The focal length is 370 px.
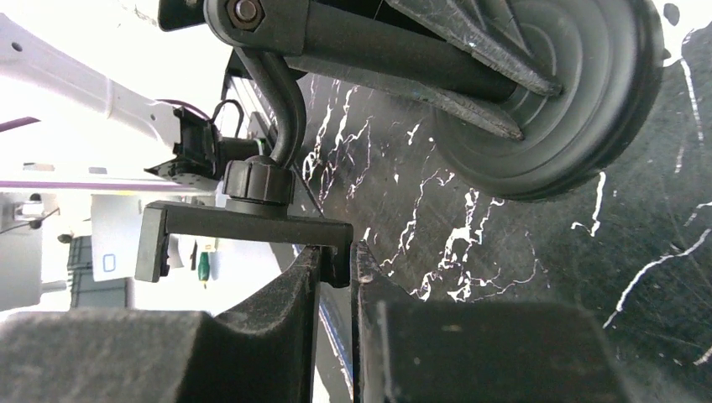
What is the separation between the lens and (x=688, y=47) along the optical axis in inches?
5.16

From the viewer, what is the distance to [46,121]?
31.6cm

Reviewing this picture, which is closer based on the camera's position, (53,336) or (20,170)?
(53,336)

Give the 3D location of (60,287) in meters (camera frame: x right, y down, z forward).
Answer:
(-1.914, 0.532, 2.328)

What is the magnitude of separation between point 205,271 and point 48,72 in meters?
0.65

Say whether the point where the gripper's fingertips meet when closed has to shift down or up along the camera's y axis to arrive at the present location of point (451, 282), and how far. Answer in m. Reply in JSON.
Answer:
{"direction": "down", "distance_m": 0.031}

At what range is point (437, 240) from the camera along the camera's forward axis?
0.24m

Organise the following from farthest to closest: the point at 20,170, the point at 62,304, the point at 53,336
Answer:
the point at 62,304 → the point at 20,170 → the point at 53,336

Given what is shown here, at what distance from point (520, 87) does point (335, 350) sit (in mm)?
278

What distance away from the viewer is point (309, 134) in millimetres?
403

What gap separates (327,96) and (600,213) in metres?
0.28

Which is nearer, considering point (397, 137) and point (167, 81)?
point (397, 137)

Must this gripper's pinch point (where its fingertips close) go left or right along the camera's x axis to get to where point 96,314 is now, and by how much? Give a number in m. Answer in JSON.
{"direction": "left", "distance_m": 0.016}

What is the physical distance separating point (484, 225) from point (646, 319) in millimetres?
84

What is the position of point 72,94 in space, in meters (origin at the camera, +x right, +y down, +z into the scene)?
(-0.242, -0.094, 0.306)

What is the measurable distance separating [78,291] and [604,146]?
2.84m

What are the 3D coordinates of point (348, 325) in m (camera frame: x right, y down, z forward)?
(-0.008, 0.111, 0.335)

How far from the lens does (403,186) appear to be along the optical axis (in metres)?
0.27

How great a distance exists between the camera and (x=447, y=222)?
23.0 cm

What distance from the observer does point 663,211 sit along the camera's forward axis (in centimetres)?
13.7

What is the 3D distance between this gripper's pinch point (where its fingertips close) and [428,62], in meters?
0.08

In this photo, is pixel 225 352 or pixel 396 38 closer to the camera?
pixel 225 352

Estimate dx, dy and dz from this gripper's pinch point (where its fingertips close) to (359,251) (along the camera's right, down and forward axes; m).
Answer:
(0.009, -0.001, -0.021)

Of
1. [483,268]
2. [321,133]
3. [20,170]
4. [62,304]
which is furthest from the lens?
[62,304]

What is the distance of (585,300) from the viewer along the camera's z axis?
16.0cm

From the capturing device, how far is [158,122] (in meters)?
0.38

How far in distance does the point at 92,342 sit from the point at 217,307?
85.3 centimetres
